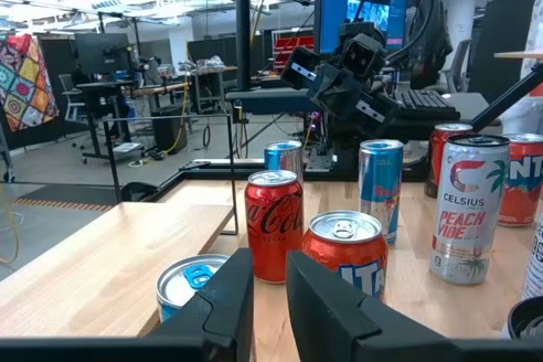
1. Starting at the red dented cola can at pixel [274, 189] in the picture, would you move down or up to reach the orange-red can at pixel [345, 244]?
Down
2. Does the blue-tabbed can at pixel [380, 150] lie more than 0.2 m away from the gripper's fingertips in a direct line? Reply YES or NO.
YES
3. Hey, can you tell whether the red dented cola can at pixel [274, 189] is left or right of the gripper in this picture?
Right
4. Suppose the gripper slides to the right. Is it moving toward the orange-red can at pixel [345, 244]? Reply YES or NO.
YES
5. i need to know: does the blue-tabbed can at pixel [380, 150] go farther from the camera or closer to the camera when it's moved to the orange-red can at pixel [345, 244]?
Closer
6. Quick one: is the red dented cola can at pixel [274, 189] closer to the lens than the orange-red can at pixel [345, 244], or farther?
Farther
